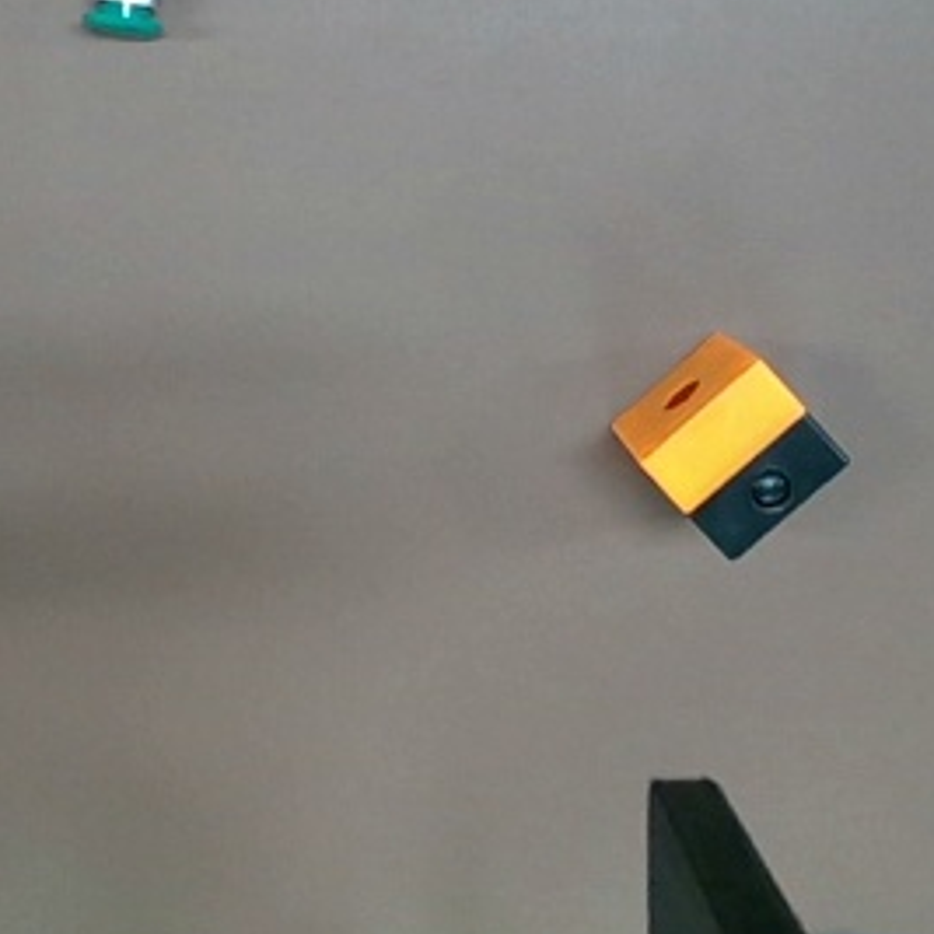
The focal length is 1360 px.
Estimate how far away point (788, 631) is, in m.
0.698
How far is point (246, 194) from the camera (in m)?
0.667
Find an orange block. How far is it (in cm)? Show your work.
Location: (718, 411)
Opposite edges: (649, 470), (767, 366)
Apparent size = √((767 - 649)² + (470 - 366)²) = 157 px
Physical size ≈ 7.0 cm
Depth = focal length · physical size / apparent size = 1360 · 7.0 / 157 = 60.6 cm
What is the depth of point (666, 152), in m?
0.661
